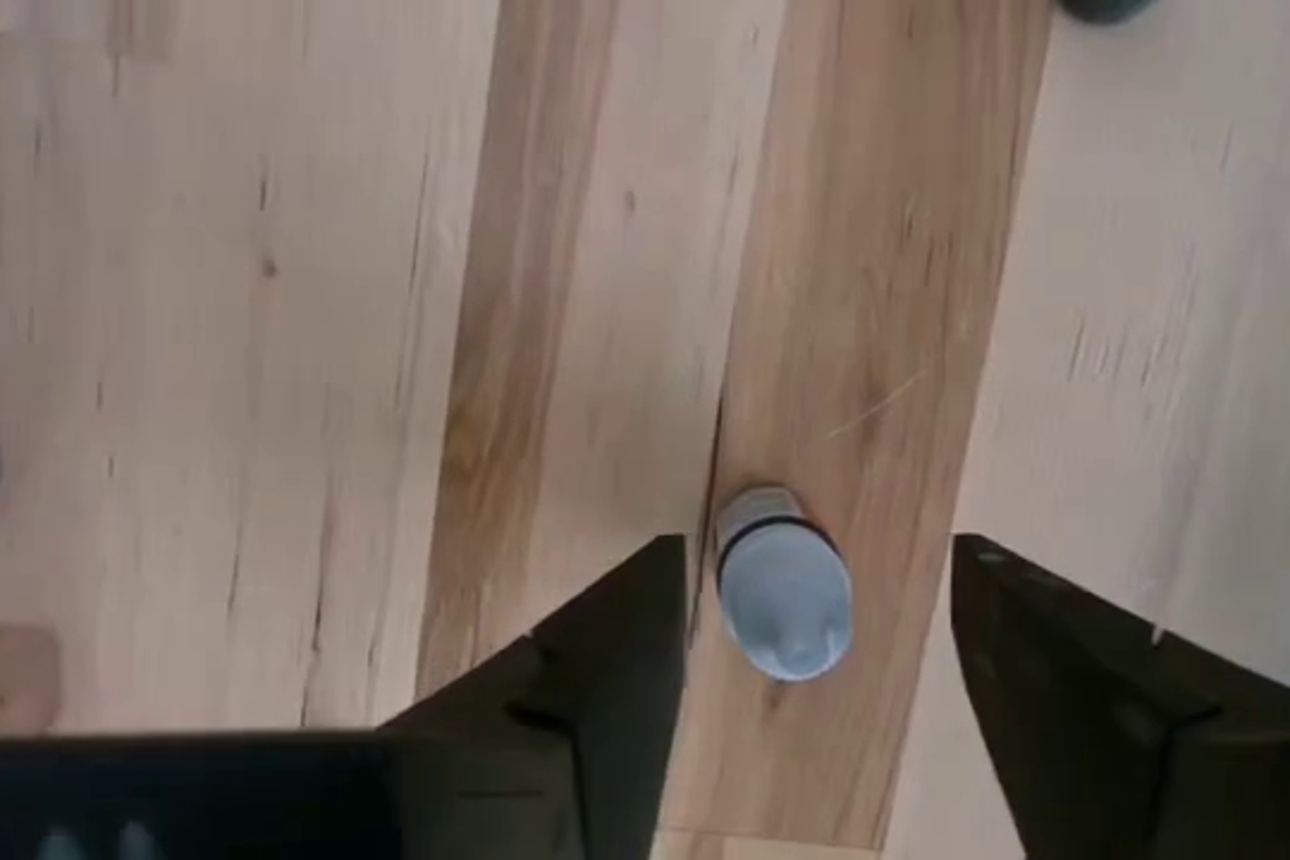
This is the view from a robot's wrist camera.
Please work out how wide the bottle at pixel (784, 584) is. Give it in inches. Return JSON. -> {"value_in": 0.7}
depth from camera for the bottle at pixel (784, 584)
Give it in inches. Return JSON. -> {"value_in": 3.9}
